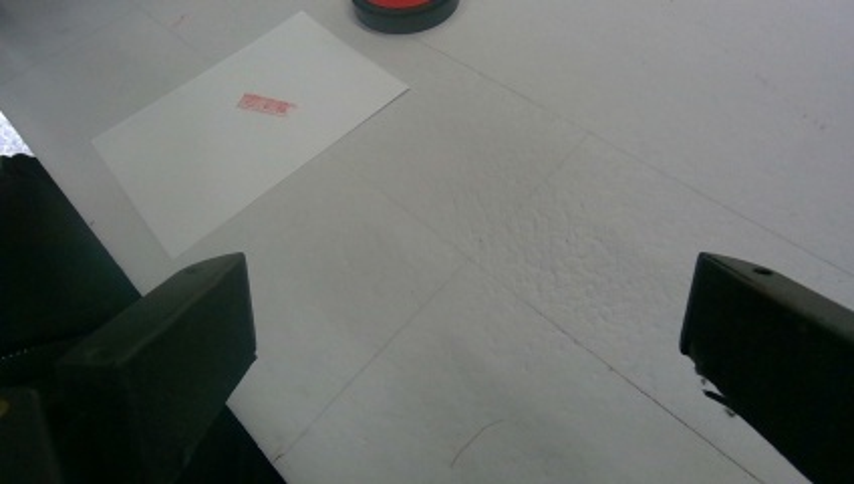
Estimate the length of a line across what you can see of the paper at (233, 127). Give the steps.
Actual size ≈ 14.6 cm
Opposite edges: (131, 200), (349, 47)
Apparent size = sqrt((349 - 131)^2 + (200 - 47)^2) = 266 px
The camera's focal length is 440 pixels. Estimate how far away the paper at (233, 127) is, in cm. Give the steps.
Depth = focal length * actual size / apparent size = 440 * 14.6 / 266 = 24.2 cm
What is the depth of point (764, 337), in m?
0.071
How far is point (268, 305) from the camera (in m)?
0.186
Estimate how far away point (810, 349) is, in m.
0.063
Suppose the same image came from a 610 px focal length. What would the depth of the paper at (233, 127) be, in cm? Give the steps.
Depth = focal length * actual size / apparent size = 610 * 14.6 / 266 = 33.5 cm
